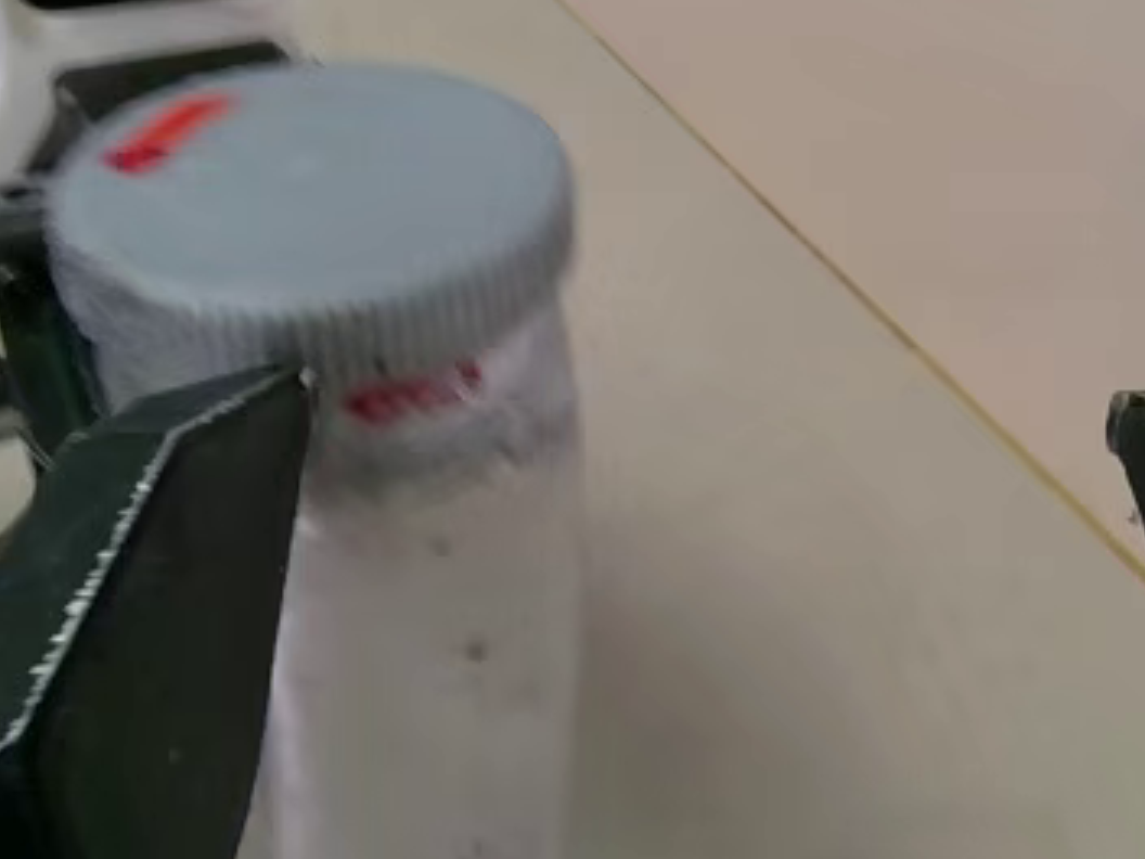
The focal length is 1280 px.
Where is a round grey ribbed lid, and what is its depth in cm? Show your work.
Position in the image: (352, 222)
Opposite edges: (50, 248), (571, 200)
Size in pixels = sqrt((571 - 50)^2 + (248 - 200)^2) = 523 px
Real size ≈ 4.9 cm
Depth = focal length * real size / size in pixels = 1280 * 4.9 / 523 = 12.0 cm
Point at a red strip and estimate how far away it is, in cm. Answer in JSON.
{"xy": [193, 115], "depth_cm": 13.8}
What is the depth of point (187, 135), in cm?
13.4
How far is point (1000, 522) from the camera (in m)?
0.379
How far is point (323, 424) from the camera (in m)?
0.116
